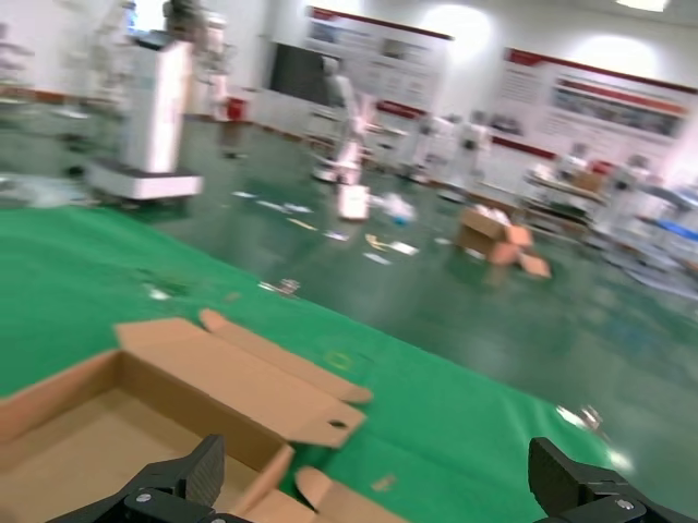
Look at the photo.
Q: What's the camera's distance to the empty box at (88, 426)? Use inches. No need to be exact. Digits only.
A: 17
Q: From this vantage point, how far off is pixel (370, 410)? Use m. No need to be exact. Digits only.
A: 0.58
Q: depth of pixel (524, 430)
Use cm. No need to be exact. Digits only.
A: 62
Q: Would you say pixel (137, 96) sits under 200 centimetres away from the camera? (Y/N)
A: N
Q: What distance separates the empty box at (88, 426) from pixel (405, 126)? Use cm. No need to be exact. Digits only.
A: 636
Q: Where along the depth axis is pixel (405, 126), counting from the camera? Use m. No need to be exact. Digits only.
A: 6.30
